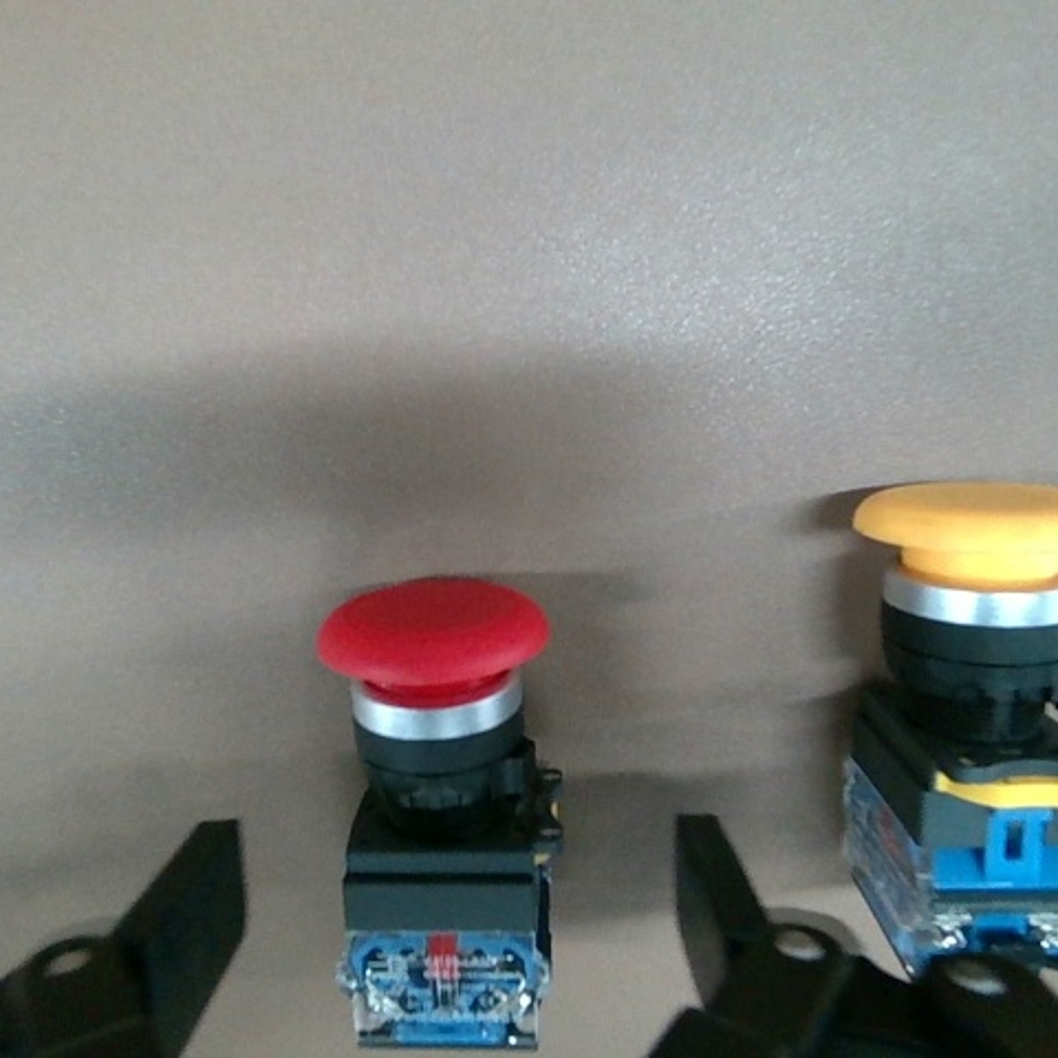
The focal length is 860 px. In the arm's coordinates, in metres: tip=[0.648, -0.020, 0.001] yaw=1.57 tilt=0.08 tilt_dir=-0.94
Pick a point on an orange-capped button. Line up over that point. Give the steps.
Orange-capped button: pixel (986, 728)
Where the gripper would land: (457, 842)
Offset right in the image: about 0.086 m
Offset up in the image: about 0.032 m
Image right, in the arm's axes = (cos(yaw), sin(yaw)) = (cos(1.57), sin(1.57)) = (0.001, 1.000)
Image up, in the arm's axes = (-sin(yaw), cos(yaw)) = (-1.000, 0.001)
Move = offset right * image right + offset up * image up = 0.086 * (0.001, 1.000) + 0.032 * (-1.000, 0.001) = (-0.032, 0.086) m
New position = tip + move = (0.648, -0.020) + (-0.032, 0.086) = (0.616, 0.066) m
Length of the move = sqrt((-0.032)^2 + 0.086^2) = 0.092 m
Lined up to begin with (within 0.02 m)? 0.092 >= 0.02, so no
